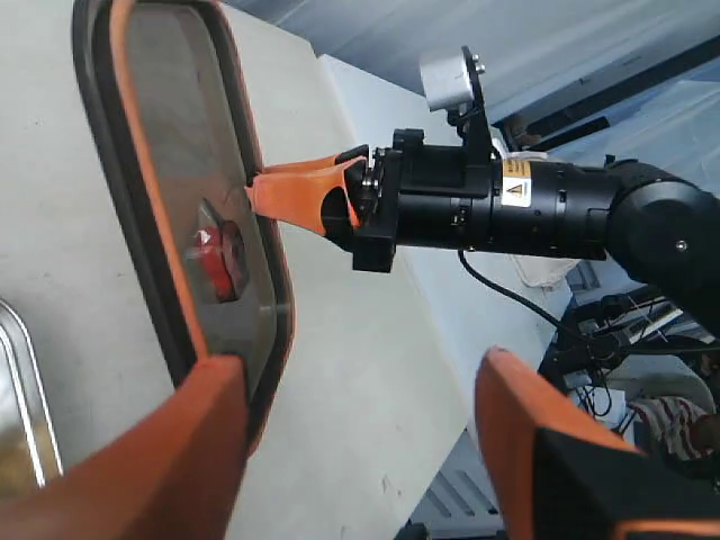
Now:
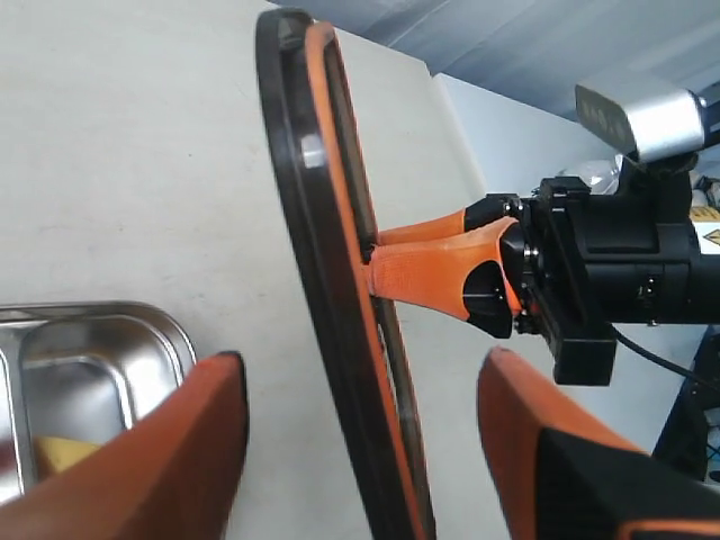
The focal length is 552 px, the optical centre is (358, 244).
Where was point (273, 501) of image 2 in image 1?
hidden
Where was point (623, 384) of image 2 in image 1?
hidden
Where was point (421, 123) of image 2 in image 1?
[305, 105]
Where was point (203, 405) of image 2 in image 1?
on the gripper
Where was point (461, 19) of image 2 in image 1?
[347, 3]
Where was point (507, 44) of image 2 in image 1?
[392, 32]
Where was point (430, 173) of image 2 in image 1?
[313, 156]
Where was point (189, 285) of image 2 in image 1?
[34, 266]
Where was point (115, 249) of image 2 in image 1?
out of view
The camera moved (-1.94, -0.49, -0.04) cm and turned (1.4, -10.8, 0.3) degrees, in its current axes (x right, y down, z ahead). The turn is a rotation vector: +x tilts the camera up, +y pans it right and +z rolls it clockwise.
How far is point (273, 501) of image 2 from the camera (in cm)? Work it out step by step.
In image 1: hidden, so can't triangulate
Depth ≈ 39.9 cm
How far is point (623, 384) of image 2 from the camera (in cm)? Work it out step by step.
In image 1: hidden, so can't triangulate
Depth ≈ 109.3 cm
